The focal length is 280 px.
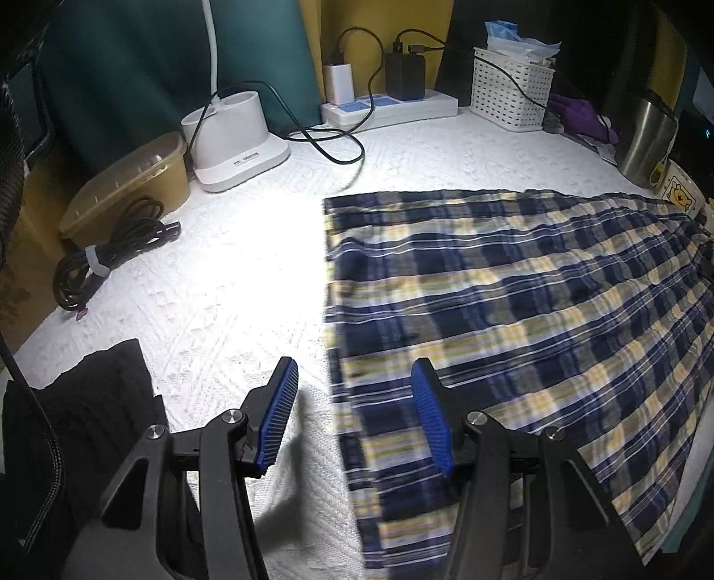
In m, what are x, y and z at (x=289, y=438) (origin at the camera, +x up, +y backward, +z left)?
(-0.069, -0.117, 0.031)

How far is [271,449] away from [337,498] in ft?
0.181

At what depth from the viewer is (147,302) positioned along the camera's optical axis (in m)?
0.163

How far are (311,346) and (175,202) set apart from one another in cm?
21.0

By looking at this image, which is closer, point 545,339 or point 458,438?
point 458,438

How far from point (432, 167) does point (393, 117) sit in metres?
0.115

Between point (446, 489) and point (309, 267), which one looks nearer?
point (446, 489)

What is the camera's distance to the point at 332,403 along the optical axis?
0.126 meters

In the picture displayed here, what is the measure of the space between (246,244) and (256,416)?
14.3 cm

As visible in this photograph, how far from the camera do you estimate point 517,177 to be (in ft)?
0.743

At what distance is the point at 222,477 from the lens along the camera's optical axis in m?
0.051

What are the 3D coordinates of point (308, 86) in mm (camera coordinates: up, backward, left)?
(244, -250, 53)

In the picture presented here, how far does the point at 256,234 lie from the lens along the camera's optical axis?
0.195 metres

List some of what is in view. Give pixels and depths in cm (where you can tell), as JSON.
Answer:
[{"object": "power strip", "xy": [388, 106], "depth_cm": 27.9}, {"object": "plaid pants", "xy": [512, 304], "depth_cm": 14.1}, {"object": "coiled black cable", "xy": [106, 258]}, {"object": "white basket", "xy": [512, 89], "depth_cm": 24.2}, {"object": "white textured tabletop", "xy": [232, 277], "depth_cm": 17.3}, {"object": "tan lidded box", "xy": [130, 178], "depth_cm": 17.6}]

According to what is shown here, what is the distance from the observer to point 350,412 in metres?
0.120

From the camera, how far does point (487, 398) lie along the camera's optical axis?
116 millimetres

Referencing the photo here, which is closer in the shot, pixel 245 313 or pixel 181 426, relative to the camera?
pixel 181 426

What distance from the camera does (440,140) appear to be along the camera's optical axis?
0.270 m
